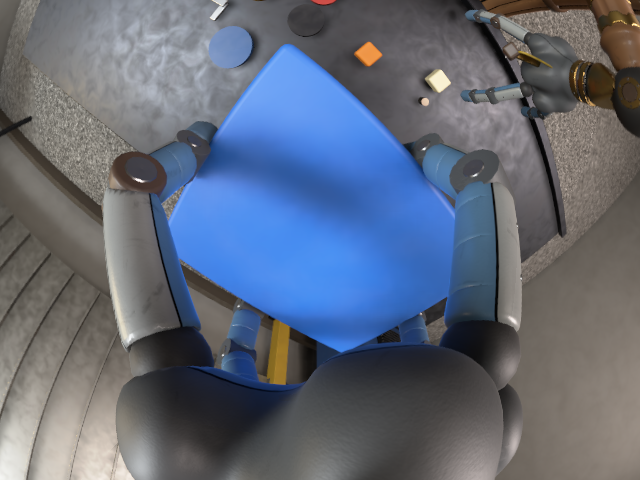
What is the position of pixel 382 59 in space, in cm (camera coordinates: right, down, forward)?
(15.8, -45.6, 50.7)

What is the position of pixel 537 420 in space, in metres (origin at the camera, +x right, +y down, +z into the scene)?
(2.209, 1.834, 1.370)

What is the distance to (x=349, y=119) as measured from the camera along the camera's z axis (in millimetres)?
100

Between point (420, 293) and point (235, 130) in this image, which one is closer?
point (235, 130)

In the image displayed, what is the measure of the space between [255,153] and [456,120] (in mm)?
712

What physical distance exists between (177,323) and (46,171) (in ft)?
9.413

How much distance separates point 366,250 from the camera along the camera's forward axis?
0.462 feet

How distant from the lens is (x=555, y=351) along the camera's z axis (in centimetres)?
164.8

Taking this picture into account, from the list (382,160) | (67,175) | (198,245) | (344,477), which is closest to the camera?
(344,477)

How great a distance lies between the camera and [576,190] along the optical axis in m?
1.566

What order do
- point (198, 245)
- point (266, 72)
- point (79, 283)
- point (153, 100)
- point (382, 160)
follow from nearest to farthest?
point (266, 72), point (382, 160), point (198, 245), point (153, 100), point (79, 283)

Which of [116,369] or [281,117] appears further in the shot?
[116,369]

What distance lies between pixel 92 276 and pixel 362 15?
234.8cm

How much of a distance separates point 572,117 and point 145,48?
276.2 cm

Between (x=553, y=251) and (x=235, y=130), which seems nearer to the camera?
(x=235, y=130)

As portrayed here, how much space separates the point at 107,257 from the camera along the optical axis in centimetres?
5.3

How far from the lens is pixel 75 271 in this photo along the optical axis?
4.324 feet

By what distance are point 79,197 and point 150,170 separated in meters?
2.587

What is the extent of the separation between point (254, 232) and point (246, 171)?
1.43 inches

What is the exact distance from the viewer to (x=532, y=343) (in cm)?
193.1

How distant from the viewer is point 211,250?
0.485 ft

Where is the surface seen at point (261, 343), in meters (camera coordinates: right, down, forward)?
(-0.601, 1.063, 2.383)

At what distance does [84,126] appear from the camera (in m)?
1.217
